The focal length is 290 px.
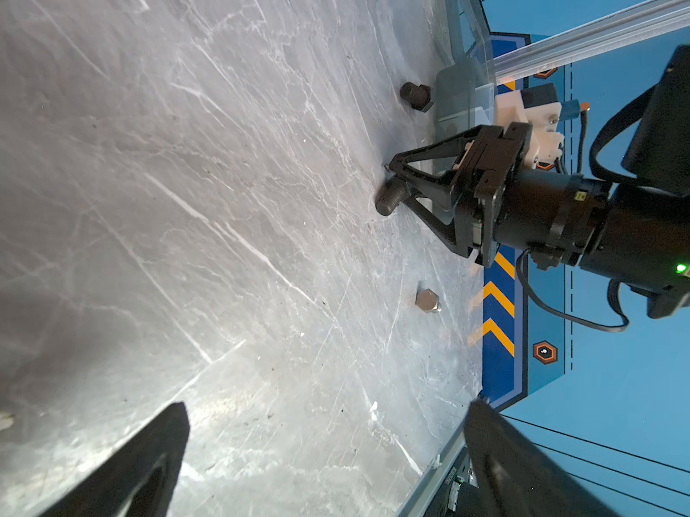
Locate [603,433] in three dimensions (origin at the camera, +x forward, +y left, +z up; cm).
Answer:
(60.8, -50.6, -32.1)

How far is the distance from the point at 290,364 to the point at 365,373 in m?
0.096

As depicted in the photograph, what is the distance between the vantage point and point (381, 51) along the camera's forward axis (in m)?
0.276

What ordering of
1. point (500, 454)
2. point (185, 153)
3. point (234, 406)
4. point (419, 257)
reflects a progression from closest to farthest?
point (500, 454)
point (185, 153)
point (234, 406)
point (419, 257)

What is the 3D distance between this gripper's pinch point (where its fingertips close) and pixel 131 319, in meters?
0.087

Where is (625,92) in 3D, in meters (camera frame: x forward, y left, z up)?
(0.600, -0.549, 0.306)

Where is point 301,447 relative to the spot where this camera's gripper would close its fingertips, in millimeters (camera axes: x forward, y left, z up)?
(102, 24, -70)

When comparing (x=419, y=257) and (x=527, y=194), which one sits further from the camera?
(x=419, y=257)

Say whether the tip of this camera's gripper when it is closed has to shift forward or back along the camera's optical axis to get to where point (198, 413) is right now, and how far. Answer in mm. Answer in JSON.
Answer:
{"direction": "forward", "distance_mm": 43}

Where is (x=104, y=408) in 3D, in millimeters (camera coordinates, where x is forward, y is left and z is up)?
(107, 93, -54)

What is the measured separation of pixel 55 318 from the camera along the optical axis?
0.313 feet

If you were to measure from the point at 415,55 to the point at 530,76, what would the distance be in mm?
518

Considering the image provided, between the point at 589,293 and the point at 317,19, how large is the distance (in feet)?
2.321

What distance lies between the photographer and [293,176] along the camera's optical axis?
18.6cm

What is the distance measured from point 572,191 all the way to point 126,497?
0.261 m

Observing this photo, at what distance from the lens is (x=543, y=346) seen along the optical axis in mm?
665

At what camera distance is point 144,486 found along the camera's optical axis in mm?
73

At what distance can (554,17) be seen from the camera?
60.0cm

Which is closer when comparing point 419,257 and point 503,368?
point 419,257

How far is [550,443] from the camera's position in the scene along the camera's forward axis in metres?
0.654

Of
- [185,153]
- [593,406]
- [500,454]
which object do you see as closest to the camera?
[500,454]

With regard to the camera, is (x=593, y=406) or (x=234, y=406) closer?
(x=234, y=406)

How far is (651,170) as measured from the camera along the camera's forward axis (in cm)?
16.7

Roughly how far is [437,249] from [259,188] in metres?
0.306

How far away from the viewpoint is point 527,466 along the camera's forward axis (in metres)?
0.077

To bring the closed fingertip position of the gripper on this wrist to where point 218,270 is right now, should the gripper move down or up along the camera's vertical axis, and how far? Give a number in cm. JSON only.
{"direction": "up", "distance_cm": 4.4}

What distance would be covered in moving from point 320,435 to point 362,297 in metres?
0.105
